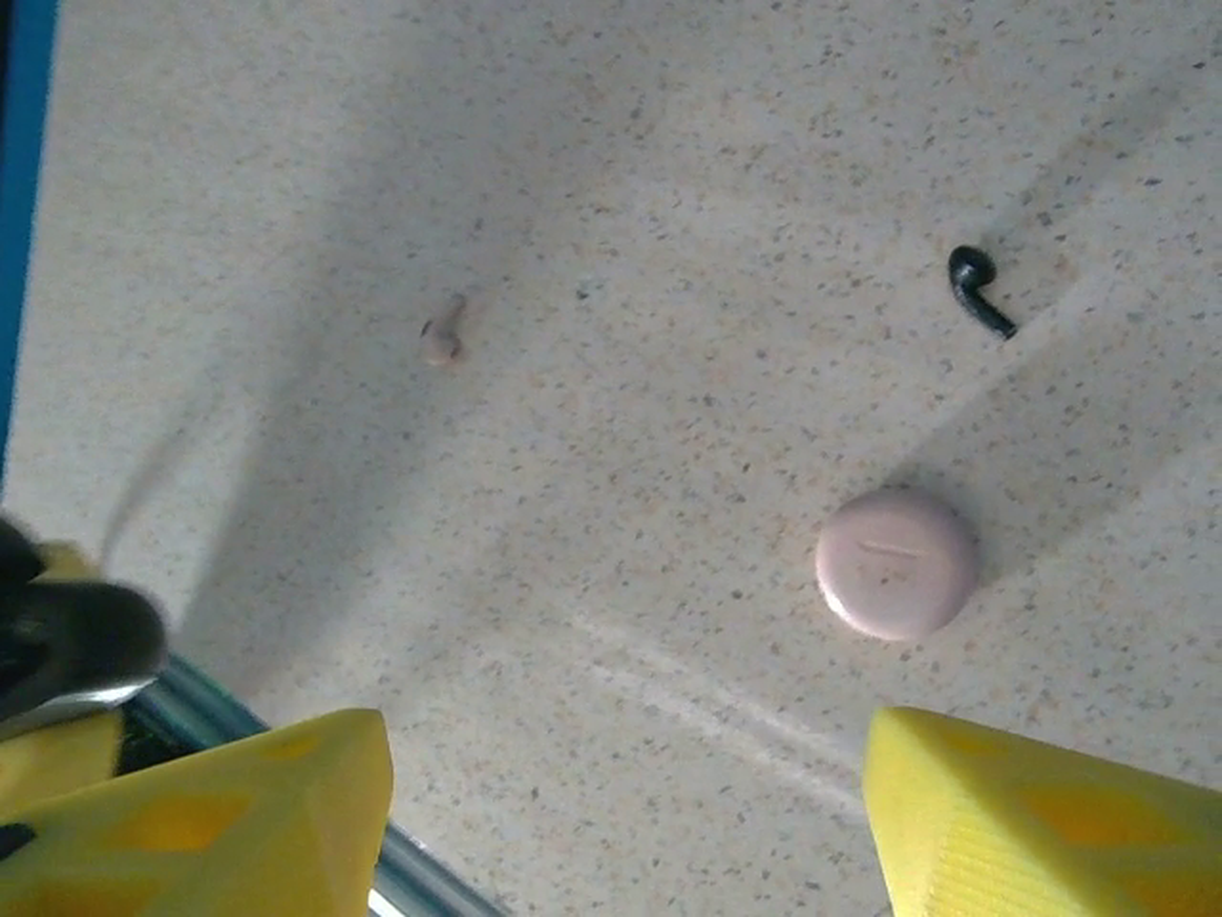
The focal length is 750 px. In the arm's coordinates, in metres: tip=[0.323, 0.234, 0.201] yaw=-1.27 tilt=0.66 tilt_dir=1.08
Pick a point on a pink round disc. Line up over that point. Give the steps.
Pink round disc: pixel (894, 562)
Going straight down, the gripper lands at: (869, 568)
Error right in the image ≈ 0.008 m
Error up in the image ≈ 0.003 m
Image right, in the arm's axes = (cos(yaw), sin(yaw)) = (cos(-1.27), sin(-1.27)) = (0.296, -0.955)
Image up, in the arm's axes = (-sin(yaw), cos(yaw)) = (0.955, 0.296)
Move = error right * image right + error up * image up = 0.008 * (0.296, -0.955) + 0.003 * (0.955, 0.296) = (0.005, -0.007) m
Target = tip + move = (0.323, 0.234) + (0.005, -0.007) = (0.328, 0.227) m
Length of the move = sqrt(0.005^2 + (-0.007)^2) = 0.009 m
Lined up to begin with (within 0.02 m)? 0.009 < 0.02, so yes
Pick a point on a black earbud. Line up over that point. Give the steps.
Black earbud: pixel (972, 270)
Going straight down, the gripper lands at: (869, 568)
Error right in the image ≈ 0.031 m
Error up in the image ≈ 0.094 m
Image right, in the arm's axes = (cos(yaw), sin(yaw)) = (cos(-1.27), sin(-1.27)) = (0.296, -0.955)
Image up, in the arm's axes = (-sin(yaw), cos(yaw)) = (0.955, 0.296)
Move = error right * image right + error up * image up = 0.031 * (0.296, -0.955) + 0.094 * (0.955, 0.296) = (0.099, -0.002) m
Target = tip + move = (0.323, 0.234) + (0.099, -0.002) = (0.422, 0.232) m
Length of the move = sqrt(0.099^2 + (-0.002)^2) = 0.099 m
Lined up to begin with (within 0.02 m)? 0.099 >= 0.02, so no
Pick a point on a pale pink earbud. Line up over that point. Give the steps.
Pale pink earbud: pixel (443, 341)
Going straight down, the gripper lands at: (869, 568)
Error right in the image ≈ -0.185 m
Error up in the image ≈ 0.090 m
Image right, in the arm's axes = (cos(yaw), sin(yaw)) = (cos(-1.27), sin(-1.27)) = (0.296, -0.955)
Image up, in the arm's axes = (-sin(yaw), cos(yaw)) = (0.955, 0.296)
Move = error right * image right + error up * image up = -0.185 * (0.296, -0.955) + 0.090 * (0.955, 0.296) = (0.031, 0.203) m
Target = tip + move = (0.323, 0.234) + (0.031, 0.203) = (0.354, 0.437) m
Length of the move = sqrt(0.031^2 + 0.203^2) = 0.205 m
Lined up to begin with (within 0.02 m)? 0.205 >= 0.02, so no
